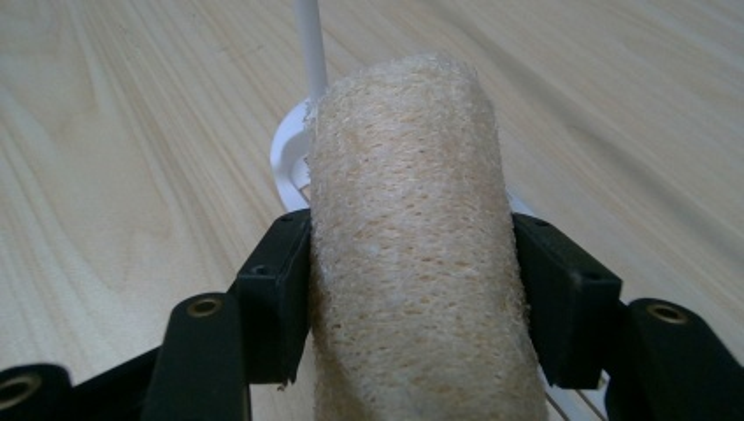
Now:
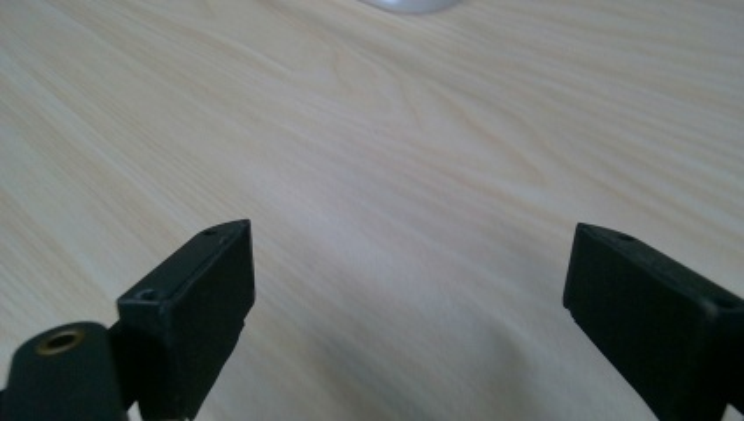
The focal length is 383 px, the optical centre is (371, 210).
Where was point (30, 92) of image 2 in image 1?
out of view
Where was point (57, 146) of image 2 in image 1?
out of view
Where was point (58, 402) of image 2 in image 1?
on the gripper
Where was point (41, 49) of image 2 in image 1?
out of view
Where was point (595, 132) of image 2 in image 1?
out of view
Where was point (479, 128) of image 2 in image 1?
out of view
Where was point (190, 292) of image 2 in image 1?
on the gripper
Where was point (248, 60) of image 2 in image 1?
out of view
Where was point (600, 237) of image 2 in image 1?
on the gripper
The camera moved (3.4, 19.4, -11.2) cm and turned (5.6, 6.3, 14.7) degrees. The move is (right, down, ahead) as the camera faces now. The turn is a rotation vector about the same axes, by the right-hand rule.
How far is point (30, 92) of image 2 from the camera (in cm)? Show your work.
In image 1: out of view, so can't triangulate
Depth ≈ 18.6 cm
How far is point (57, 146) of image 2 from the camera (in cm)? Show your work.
In image 1: out of view, so can't triangulate
Depth ≈ 16.6 cm
